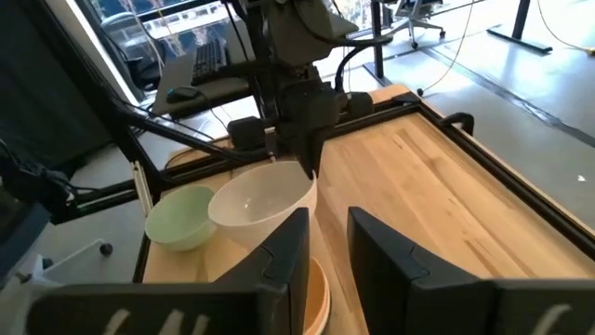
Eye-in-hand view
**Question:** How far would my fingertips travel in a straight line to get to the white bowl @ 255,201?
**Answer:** Around 36.1 centimeters

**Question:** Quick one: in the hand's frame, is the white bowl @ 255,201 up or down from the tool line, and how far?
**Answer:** Down: 15.2 centimeters

